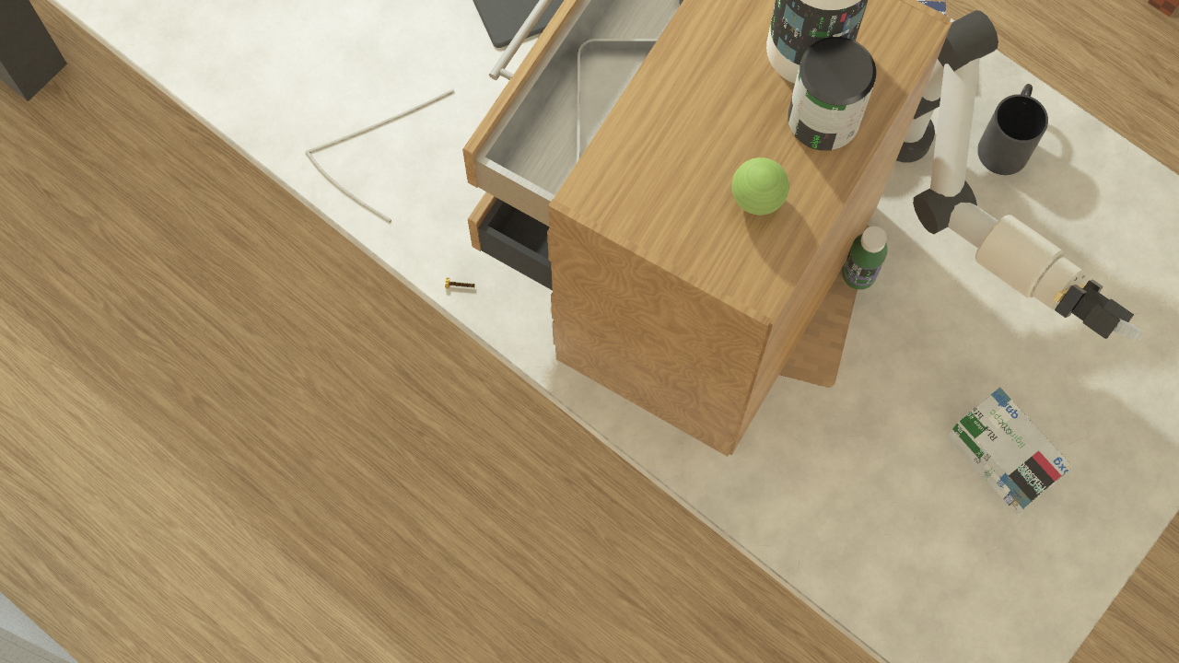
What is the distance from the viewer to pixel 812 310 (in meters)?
2.128

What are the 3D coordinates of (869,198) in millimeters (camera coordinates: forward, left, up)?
(2006, -330, 157)

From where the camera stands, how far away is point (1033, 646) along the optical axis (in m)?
2.056

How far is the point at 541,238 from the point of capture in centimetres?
200.8

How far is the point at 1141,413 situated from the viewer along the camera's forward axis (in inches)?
84.77

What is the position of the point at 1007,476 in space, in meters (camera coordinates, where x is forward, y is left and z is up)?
(2.056, -0.505, -0.175)

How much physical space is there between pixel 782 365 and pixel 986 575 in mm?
359

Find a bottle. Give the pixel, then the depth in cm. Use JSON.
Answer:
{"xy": [865, 259], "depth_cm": 211.8}

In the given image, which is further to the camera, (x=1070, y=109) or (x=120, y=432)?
(x=120, y=432)

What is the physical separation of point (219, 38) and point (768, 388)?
893 mm

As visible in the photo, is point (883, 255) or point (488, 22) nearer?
point (883, 255)

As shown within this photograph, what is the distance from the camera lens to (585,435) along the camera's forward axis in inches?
111.35

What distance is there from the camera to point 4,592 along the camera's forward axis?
8.987ft

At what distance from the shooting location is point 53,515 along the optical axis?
2781 mm

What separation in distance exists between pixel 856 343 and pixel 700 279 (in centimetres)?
55.5

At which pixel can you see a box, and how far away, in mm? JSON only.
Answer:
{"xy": [1009, 450], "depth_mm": 2061}

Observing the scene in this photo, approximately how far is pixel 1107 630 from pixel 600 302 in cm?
128.0

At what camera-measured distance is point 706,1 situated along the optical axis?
178.6 centimetres
